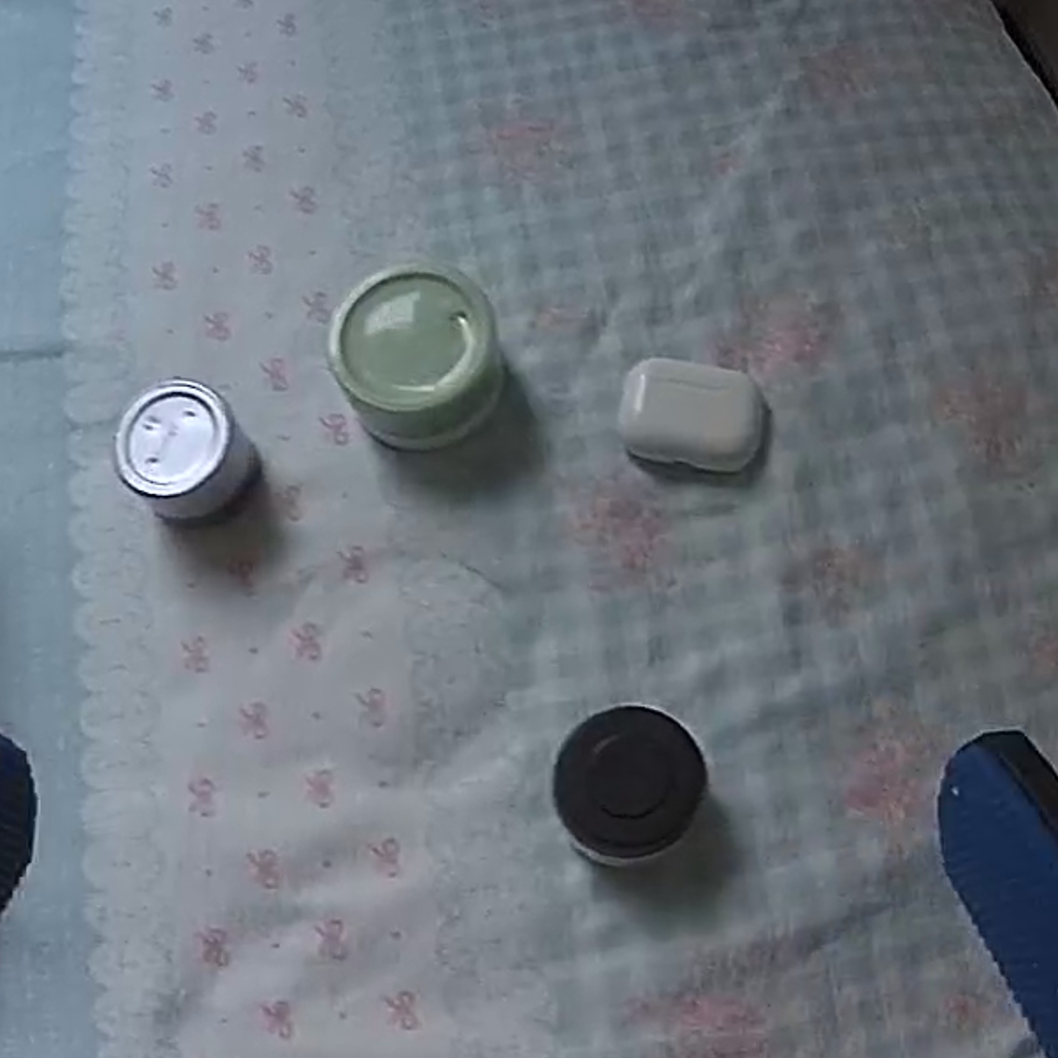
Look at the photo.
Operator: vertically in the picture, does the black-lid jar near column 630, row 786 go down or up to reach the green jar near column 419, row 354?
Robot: Up
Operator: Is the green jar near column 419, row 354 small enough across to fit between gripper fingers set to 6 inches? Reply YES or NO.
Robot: YES
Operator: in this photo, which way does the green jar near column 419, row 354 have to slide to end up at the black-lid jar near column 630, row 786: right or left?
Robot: Right
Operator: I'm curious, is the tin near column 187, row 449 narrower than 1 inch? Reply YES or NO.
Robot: NO
